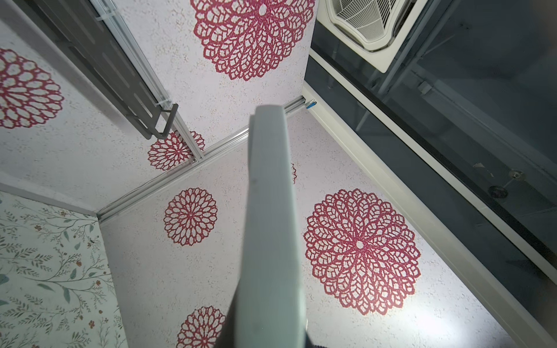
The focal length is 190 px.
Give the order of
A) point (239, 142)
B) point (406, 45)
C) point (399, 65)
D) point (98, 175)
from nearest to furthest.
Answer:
1. point (98, 175)
2. point (239, 142)
3. point (406, 45)
4. point (399, 65)

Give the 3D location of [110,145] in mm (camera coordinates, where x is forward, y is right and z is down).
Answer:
(575, -444, -75)

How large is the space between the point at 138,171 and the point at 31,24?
1.487ft

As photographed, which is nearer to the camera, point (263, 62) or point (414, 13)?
point (263, 62)

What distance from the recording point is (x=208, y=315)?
624mm

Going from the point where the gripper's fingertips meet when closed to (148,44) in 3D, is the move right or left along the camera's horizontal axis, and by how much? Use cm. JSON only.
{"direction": "left", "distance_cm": 25.1}

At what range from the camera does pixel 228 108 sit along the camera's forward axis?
2.357 ft

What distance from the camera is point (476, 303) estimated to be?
60.0cm

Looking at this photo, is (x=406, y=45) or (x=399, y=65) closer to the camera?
(x=406, y=45)

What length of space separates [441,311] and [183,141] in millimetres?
990

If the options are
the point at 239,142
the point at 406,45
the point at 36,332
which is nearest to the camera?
the point at 36,332

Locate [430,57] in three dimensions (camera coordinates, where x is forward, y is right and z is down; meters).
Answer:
(1.837, 1.594, -1.019)

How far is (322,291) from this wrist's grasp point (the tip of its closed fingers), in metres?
0.651

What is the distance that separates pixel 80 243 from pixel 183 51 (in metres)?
0.590

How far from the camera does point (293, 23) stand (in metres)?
0.595

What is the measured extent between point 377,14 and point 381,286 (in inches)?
72.15

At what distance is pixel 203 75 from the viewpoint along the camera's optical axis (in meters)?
0.567

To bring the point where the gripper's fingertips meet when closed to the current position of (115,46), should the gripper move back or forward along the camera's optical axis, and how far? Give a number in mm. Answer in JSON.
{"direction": "forward", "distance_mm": 285}

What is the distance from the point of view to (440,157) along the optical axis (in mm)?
1593

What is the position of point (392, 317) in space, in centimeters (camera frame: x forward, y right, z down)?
(59.5, 40.2, 41.5)

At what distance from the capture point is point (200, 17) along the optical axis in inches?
17.85

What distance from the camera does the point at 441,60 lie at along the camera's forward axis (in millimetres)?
1816

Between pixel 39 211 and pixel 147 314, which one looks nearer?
pixel 39 211

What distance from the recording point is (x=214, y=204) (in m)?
0.765

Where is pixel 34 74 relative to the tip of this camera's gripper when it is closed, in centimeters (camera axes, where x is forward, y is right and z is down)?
(28.0, -43.7, -22.9)

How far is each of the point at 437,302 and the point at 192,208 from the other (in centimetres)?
87.0

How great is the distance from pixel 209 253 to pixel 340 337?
48.0cm
